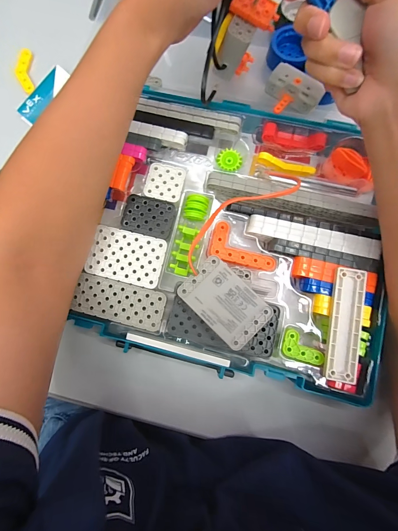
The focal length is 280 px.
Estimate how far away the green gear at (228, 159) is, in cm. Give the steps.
Opposite edges: (215, 160), (242, 160)
Real span ≈ 2.9 cm
Span in pixels = 242 − 215 = 27 px
Distance = focal length × real span ÷ span in pixels = 280 × 2.9 ÷ 27 = 30.1 cm
